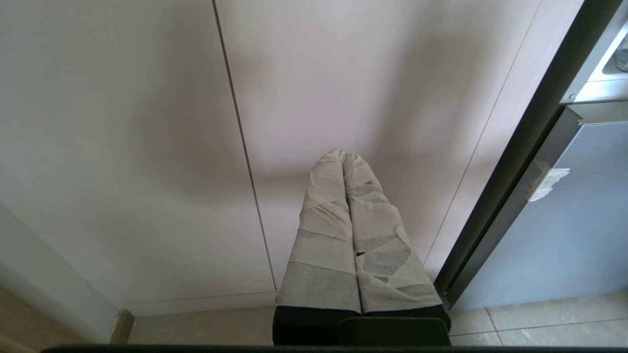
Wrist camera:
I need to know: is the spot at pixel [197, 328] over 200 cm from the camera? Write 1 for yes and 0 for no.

0

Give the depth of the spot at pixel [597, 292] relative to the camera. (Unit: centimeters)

107.9 cm

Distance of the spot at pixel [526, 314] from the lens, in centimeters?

108.3 cm

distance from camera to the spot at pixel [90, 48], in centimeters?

44.1 cm

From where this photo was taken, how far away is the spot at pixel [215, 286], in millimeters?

957 mm

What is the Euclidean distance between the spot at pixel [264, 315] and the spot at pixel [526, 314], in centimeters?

89.7 cm

